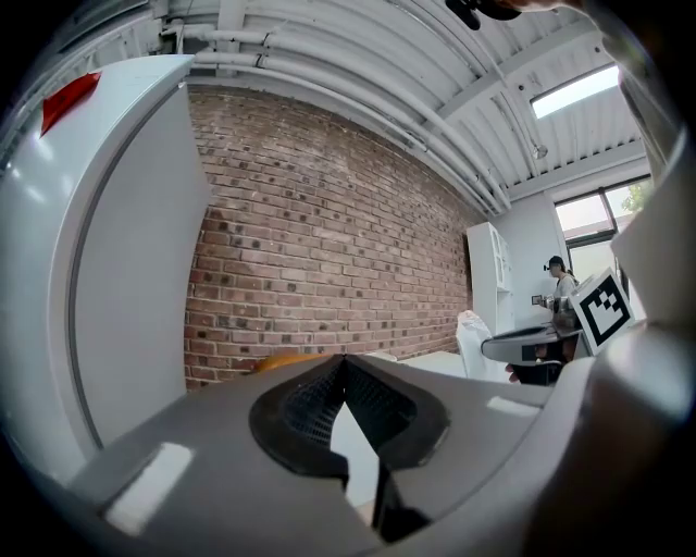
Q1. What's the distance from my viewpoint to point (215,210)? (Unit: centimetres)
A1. 61.8 centimetres

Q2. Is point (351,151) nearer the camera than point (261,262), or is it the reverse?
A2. point (261,262)

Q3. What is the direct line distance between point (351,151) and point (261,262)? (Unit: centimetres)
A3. 102.6 centimetres

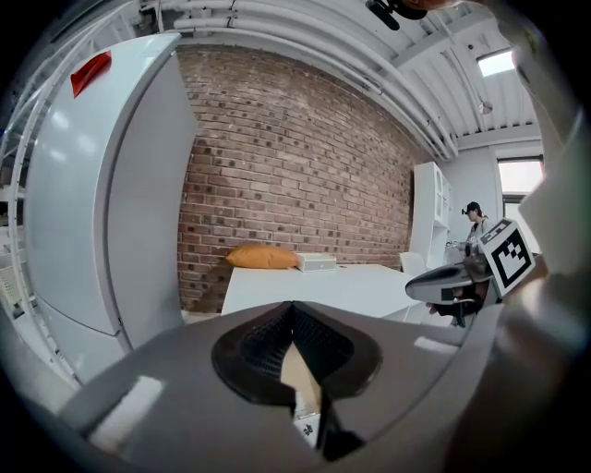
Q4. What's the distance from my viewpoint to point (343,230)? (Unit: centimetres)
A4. 109.9 centimetres

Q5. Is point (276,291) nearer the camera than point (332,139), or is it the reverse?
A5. point (276,291)

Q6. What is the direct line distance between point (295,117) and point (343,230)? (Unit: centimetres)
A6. 94.9 centimetres

